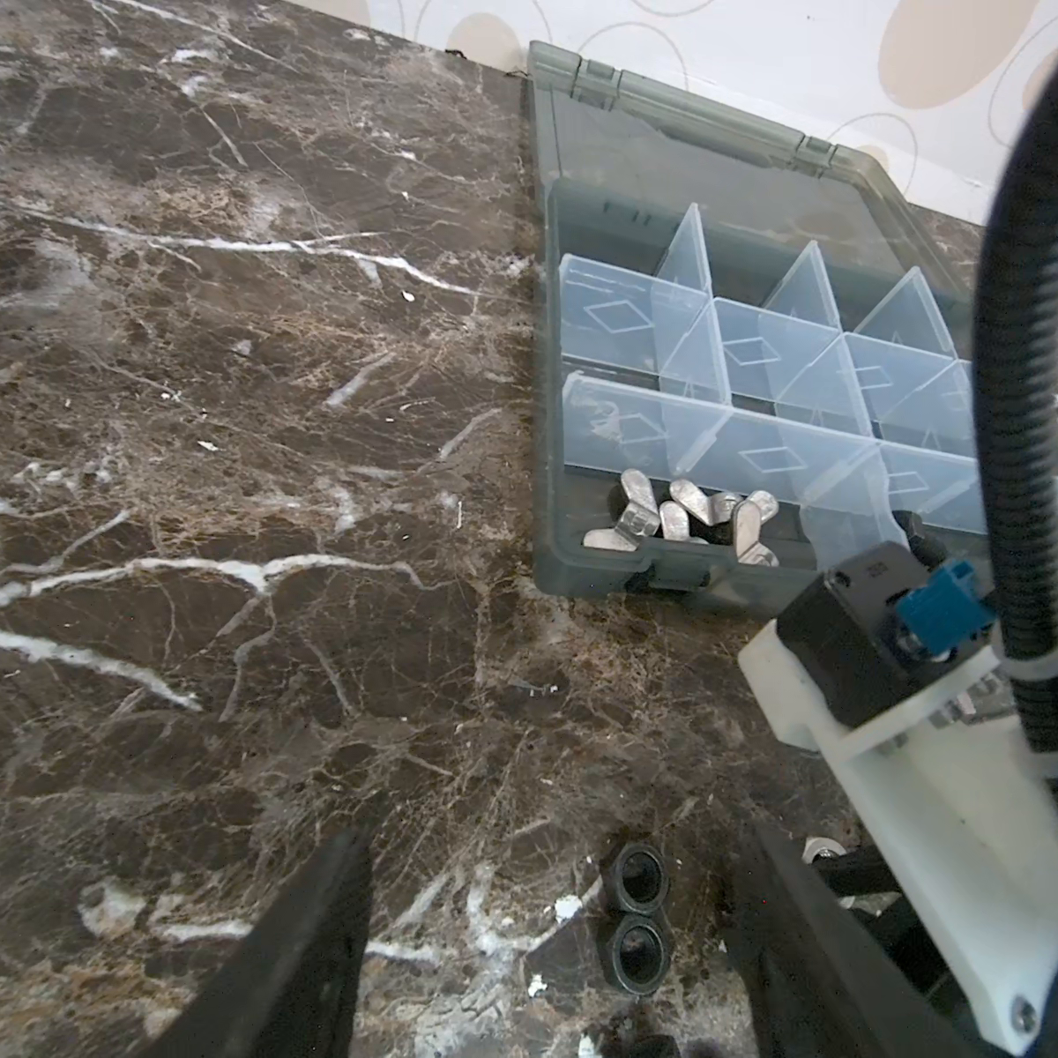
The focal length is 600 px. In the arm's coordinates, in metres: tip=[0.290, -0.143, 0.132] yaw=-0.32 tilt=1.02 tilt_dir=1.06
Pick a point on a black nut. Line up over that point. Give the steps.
Black nut: at (630, 938)
Spot straight below the gripper: (440, 878)
Error right in the image ~ 0.066 m
Error up in the image ~ -0.017 m
Image right, in the arm's axes = (cos(yaw), sin(yaw)) = (cos(-0.32), sin(-0.32)) = (0.949, -0.315)
Image up, in the arm's axes = (-sin(yaw), cos(yaw)) = (0.315, 0.949)
Move = error right * image right + error up * image up = 0.066 * (0.949, -0.315) + (-0.017) * (0.315, 0.949) = (0.057, -0.037) m
Goal = tip + move = (0.290, -0.143) + (0.057, -0.037) = (0.347, -0.180) m
Length of the move = sqrt(0.057**2 + (-0.037)**2) = 0.068 m
Lined up already (within 0.02 m)? 0.068 >= 0.02, so no
